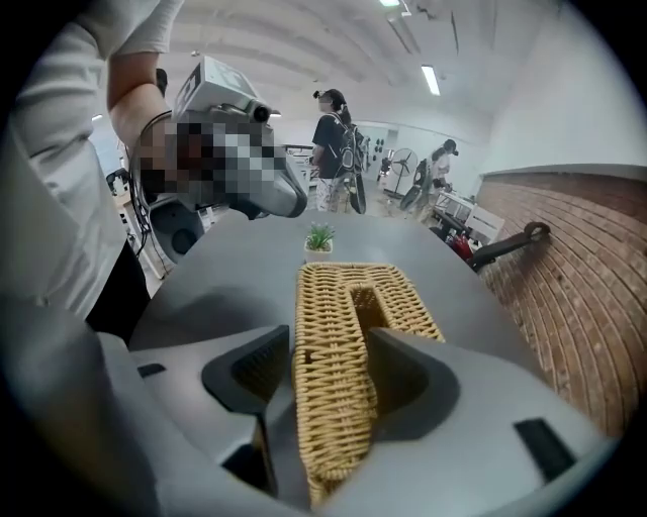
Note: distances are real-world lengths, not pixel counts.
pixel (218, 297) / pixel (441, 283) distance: 0.47 m.
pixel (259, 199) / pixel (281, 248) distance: 0.26 m.
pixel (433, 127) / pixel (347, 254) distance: 5.16 m.
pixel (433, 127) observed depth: 2.95 m.
